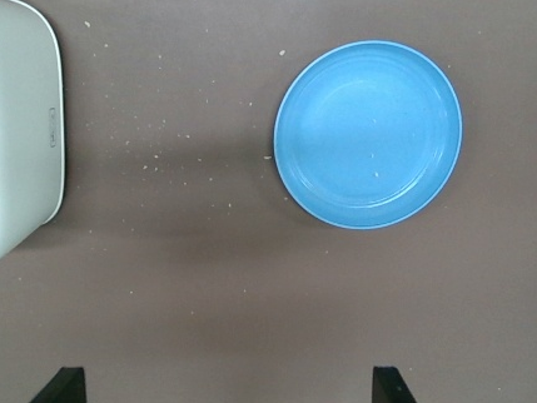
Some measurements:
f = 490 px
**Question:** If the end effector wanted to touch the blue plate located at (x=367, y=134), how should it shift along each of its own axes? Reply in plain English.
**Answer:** Looks like 12.3 centimetres to the right, 9.3 centimetres up and 36.6 centimetres forward.

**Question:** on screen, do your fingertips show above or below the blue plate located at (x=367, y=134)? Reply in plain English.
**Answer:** The fingertips appear below the blue plate located at (x=367, y=134) in the frame.

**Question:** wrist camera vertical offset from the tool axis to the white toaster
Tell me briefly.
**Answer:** Should be 10.4 centimetres up.

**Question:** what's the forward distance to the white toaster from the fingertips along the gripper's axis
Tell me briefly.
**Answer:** The white toaster is 21.0 centimetres ahead.

